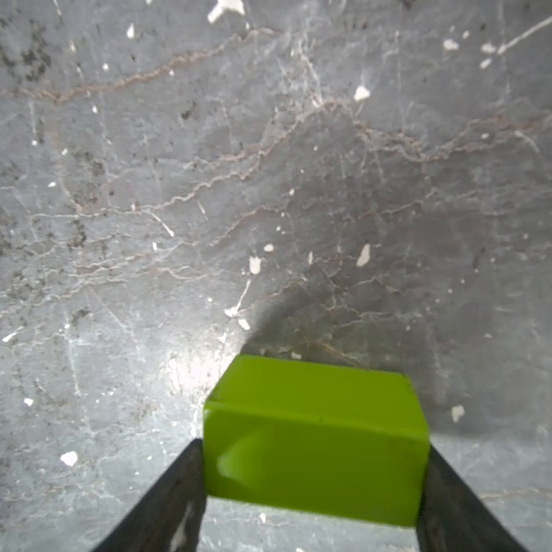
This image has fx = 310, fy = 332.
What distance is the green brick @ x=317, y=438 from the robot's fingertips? 1.7 centimetres
